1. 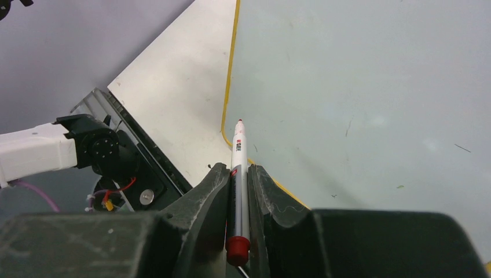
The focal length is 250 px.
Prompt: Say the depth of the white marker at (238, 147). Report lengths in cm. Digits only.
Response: 16.9

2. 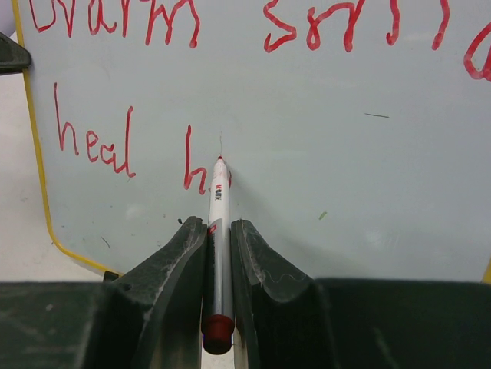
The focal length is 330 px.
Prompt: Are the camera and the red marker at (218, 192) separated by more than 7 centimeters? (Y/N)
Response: Y

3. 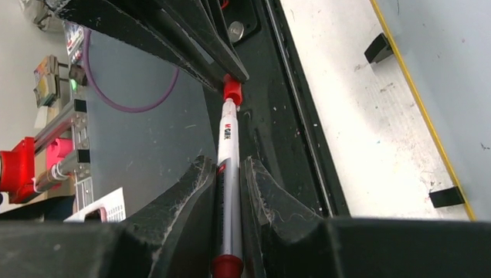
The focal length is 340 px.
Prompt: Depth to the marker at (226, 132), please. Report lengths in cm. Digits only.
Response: 17.2

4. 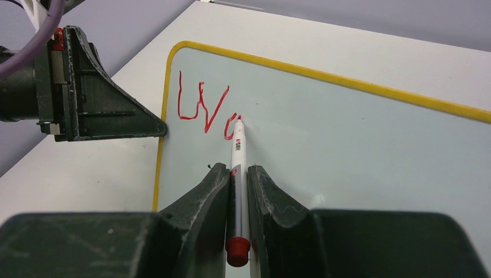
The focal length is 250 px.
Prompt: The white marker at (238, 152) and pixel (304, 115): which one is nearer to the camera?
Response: white marker at (238, 152)

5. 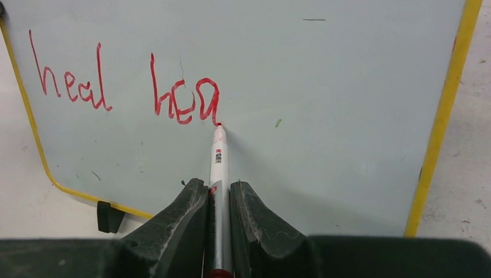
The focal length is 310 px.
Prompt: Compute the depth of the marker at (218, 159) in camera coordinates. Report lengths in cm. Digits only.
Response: 16.8

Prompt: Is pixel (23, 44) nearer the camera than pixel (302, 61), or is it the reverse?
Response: pixel (302, 61)

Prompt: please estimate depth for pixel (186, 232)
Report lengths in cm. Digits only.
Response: 7.8

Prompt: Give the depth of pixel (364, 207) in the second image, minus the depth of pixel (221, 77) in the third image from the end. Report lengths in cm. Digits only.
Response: -4.1

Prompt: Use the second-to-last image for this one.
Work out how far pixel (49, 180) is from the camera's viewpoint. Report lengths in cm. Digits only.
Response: 45.3

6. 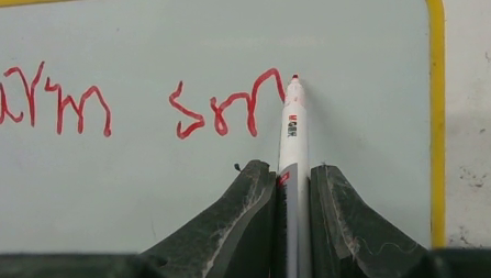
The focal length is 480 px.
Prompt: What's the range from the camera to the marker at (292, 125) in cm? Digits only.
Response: 16.2

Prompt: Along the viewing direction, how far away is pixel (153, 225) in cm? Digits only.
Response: 27.7

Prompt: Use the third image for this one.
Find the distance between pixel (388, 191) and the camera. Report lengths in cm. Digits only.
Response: 32.0

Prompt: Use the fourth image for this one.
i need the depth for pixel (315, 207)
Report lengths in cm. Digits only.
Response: 19.6

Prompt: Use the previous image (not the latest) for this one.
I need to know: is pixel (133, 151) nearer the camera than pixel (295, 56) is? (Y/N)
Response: N

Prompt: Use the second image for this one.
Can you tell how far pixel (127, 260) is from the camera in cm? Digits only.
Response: 28.5

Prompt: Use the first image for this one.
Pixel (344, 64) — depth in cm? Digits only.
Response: 24.6

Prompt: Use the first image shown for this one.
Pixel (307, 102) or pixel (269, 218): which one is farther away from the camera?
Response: pixel (307, 102)

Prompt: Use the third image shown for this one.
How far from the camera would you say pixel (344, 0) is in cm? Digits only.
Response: 36.1

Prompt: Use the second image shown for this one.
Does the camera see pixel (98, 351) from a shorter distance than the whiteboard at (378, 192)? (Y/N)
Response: Y

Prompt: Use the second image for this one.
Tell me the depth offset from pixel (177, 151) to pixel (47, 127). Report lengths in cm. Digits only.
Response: 4.9

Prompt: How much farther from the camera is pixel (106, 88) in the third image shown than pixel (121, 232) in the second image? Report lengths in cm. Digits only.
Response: 41.6

